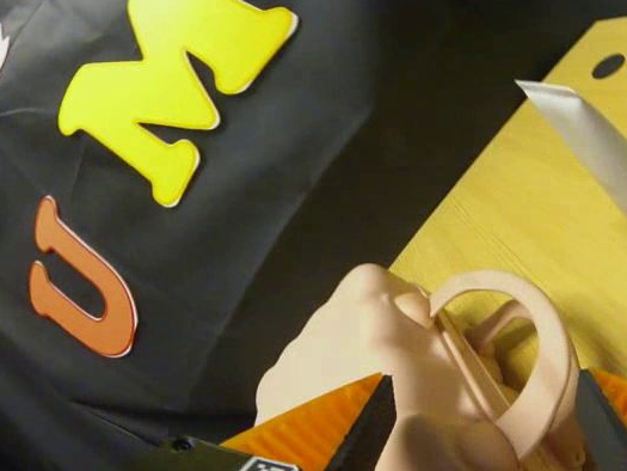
Q1. i need the depth for point (283, 2)
[cm]
A1. Close to 35.6 cm.

Q2. what is distance between point (283, 2) and point (369, 52)
[cm]
A2. Looks like 12.5 cm.

Q3. What is the depth value of point (481, 172), in cm?
A3. Point (481, 172) sits about 40.8 cm away.

